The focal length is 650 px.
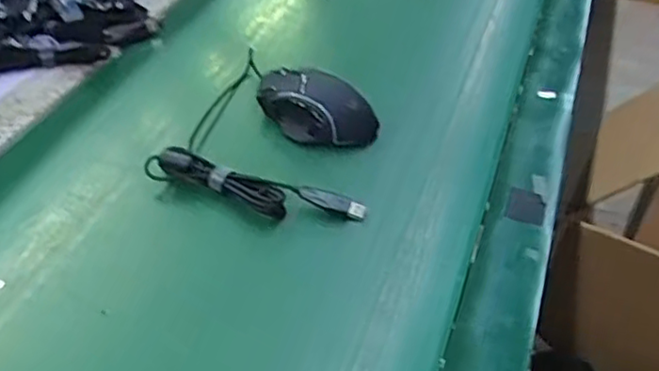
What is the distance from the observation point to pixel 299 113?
54.4 centimetres

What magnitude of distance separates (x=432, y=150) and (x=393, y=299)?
42.81 inches

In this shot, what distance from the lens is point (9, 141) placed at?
1.823 feet

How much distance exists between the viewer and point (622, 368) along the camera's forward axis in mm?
1069

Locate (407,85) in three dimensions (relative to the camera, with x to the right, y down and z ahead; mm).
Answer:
(157, -202, 1307)

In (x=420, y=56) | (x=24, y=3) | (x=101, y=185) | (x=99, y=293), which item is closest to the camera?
(x=99, y=293)

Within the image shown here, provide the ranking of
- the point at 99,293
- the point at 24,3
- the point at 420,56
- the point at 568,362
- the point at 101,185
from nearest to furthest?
the point at 99,293
the point at 101,185
the point at 24,3
the point at 568,362
the point at 420,56

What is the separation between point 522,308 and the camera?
0.428m

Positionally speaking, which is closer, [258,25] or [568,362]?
[258,25]

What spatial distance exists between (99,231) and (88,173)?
66mm

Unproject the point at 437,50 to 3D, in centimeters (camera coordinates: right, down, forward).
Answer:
(19.6, -24.5, 117.8)

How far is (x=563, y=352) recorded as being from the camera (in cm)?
109.7

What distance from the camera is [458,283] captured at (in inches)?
17.46

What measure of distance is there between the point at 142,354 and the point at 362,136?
24.7cm

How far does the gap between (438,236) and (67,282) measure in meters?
0.263

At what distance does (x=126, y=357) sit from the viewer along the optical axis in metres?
0.422

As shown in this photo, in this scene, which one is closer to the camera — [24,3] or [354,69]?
[24,3]

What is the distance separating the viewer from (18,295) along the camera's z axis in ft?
1.437

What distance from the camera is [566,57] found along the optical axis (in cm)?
67.6

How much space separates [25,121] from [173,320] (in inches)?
10.24

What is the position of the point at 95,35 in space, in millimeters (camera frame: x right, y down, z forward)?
(-243, -156, 675)

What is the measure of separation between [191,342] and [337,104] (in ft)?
0.733
